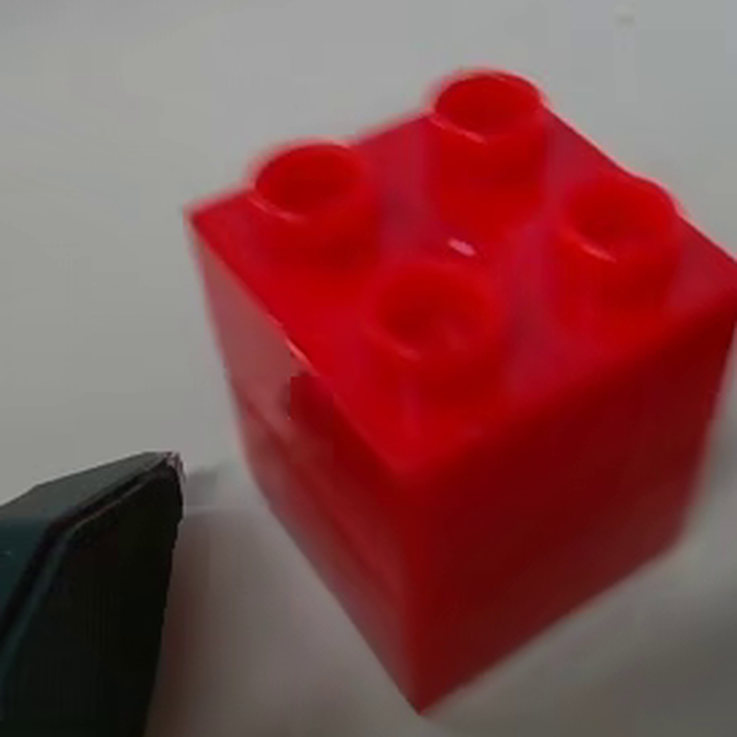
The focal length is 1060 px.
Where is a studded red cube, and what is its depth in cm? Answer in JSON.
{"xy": [463, 402], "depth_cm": 7.1}
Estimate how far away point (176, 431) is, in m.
0.102
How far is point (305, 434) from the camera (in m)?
0.080
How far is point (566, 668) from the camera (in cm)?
9.2
